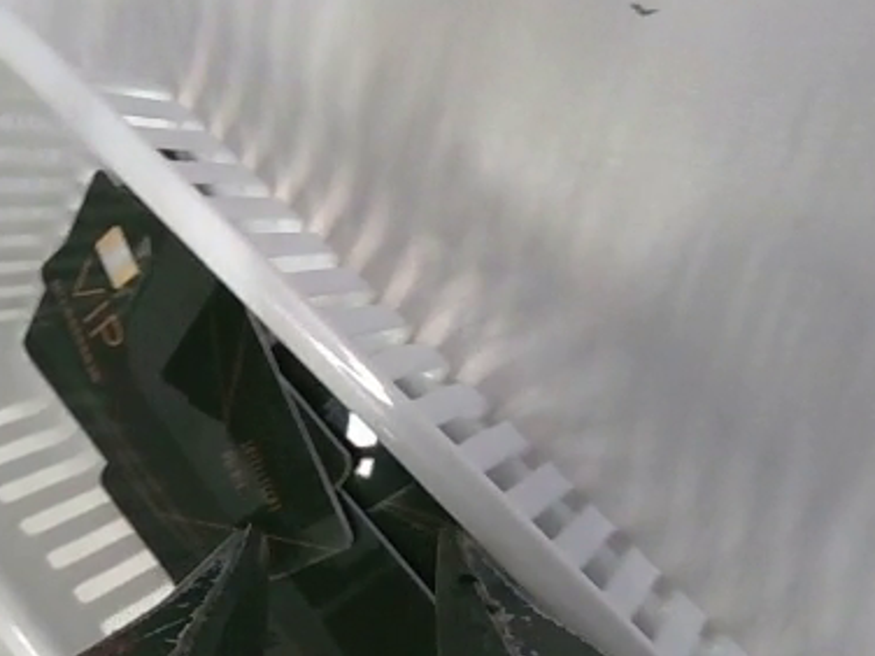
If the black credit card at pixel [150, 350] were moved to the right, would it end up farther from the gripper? no
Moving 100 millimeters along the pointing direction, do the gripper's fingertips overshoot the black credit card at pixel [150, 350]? yes
